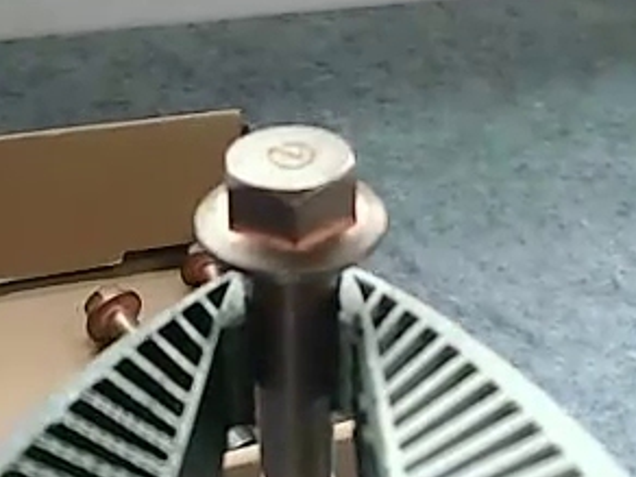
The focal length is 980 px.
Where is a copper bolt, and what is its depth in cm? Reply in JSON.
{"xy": [112, 308], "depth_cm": 33.0}
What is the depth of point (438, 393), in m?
0.10
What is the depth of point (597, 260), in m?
0.41
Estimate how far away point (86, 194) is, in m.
0.35
